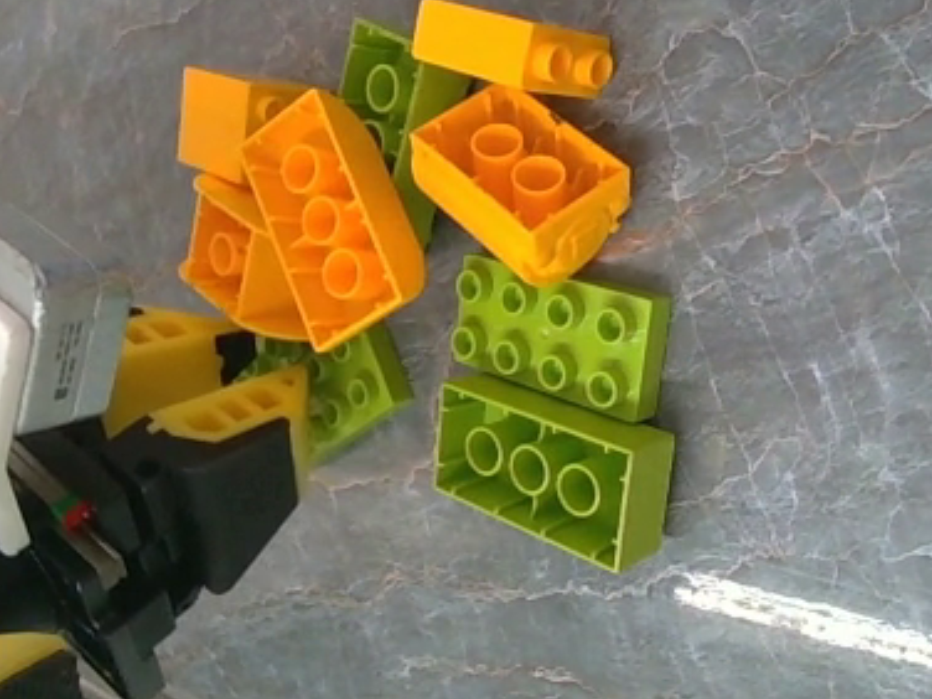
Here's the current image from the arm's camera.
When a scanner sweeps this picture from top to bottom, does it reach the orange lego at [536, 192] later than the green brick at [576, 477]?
No.
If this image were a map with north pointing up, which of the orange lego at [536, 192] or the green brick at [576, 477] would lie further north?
The orange lego.
